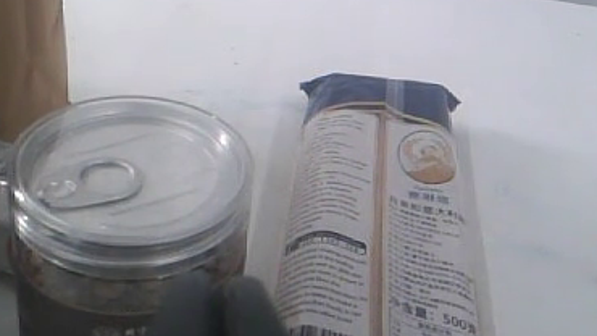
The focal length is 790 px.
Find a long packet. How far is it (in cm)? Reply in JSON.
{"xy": [391, 238], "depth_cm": 37.7}
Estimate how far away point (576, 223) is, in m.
0.44
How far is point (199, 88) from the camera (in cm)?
54.6
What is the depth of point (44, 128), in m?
0.28
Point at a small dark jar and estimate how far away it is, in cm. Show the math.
Pixel: (126, 272)
Edges: (15, 273), (243, 268)
Apparent size = √((243 − 15)² + (273 − 268)²) = 228 px
True size ≈ 7.4 cm
Depth = focal length × true size ÷ apparent size = 790 × 7.4 ÷ 228 = 25.6 cm
